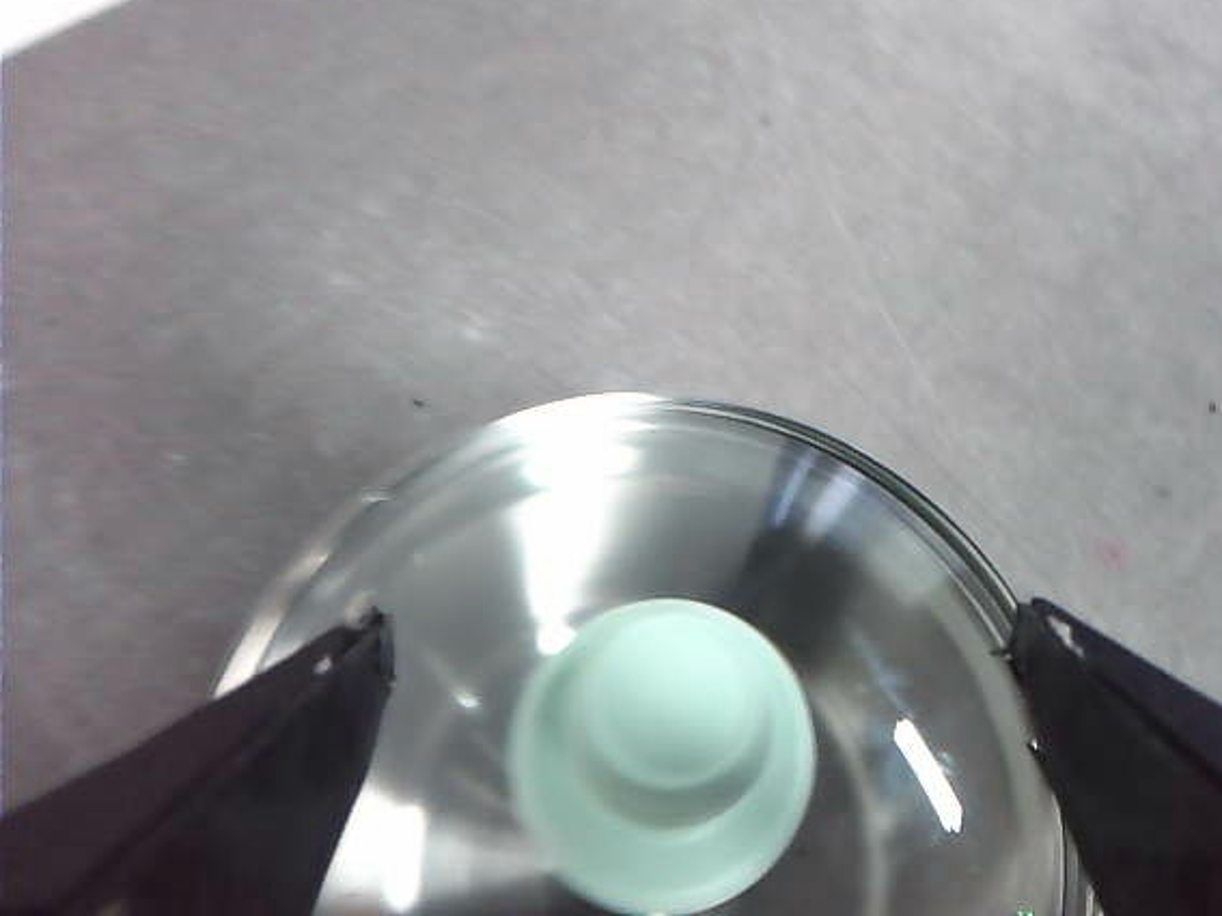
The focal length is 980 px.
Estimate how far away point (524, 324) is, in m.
0.40
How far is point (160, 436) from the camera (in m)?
0.36
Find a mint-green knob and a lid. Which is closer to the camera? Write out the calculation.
Mint-green knob: at (662, 733), depth ≈ 14.0 cm
Lid: at (572, 511), depth ≈ 20.5 cm
Depths: 14.0 < 20.5
Answer: mint-green knob
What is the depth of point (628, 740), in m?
0.14
